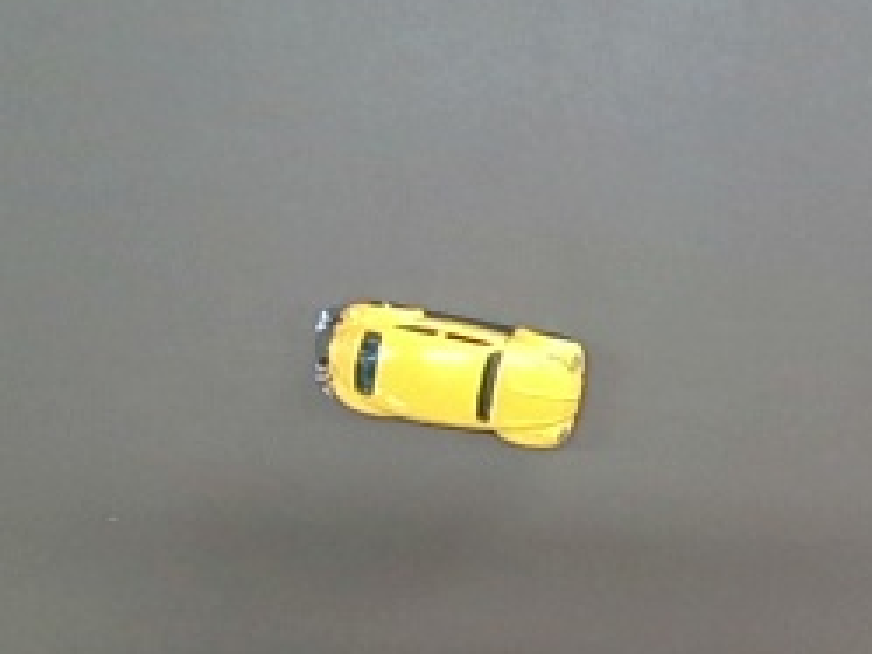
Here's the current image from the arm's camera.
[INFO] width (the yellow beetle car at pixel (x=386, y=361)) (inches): 1.8
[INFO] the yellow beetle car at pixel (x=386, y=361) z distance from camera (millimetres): 545
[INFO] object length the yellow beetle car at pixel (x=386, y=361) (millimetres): 111
